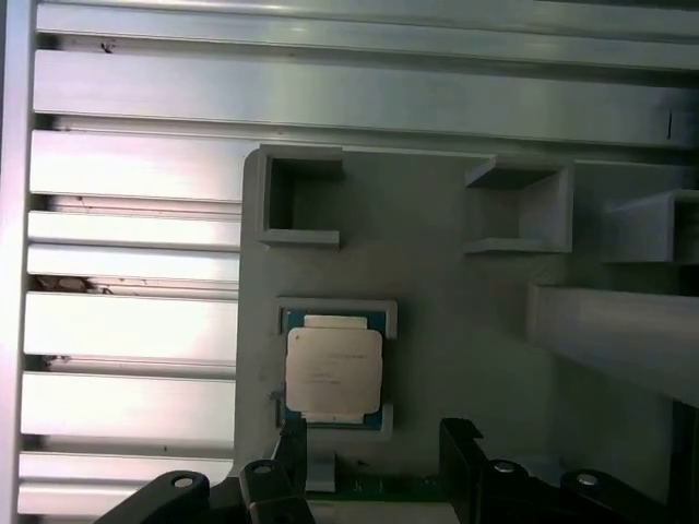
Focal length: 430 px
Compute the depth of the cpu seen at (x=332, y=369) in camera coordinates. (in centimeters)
Roughly 19.4 cm.

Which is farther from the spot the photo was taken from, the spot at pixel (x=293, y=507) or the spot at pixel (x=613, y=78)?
The spot at pixel (x=613, y=78).

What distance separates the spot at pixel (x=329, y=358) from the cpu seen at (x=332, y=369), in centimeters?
Roughly 0.5 cm.

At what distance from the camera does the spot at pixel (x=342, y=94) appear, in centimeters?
Roughly 21.5 cm.

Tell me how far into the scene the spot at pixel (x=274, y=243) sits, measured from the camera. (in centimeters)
Roughly 18.0 cm.

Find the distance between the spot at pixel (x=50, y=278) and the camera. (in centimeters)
Roughly 21.5 cm.

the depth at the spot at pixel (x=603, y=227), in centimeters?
Roughly 21.0 cm.

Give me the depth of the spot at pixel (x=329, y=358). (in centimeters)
Roughly 19.4 cm.

